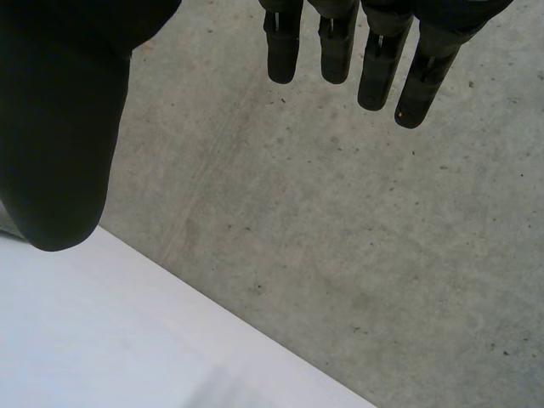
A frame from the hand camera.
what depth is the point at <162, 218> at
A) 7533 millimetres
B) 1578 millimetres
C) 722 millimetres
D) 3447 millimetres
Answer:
C) 722 millimetres
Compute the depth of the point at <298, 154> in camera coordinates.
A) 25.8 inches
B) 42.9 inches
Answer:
A) 25.8 inches
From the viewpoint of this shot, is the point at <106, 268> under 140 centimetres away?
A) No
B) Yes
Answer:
B) Yes
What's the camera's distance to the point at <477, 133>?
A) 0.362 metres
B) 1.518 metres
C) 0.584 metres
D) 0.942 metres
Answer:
C) 0.584 metres
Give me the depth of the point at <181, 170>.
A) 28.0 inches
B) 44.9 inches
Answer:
A) 28.0 inches
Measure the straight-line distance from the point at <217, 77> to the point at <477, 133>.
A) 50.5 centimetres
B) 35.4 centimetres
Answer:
A) 50.5 centimetres
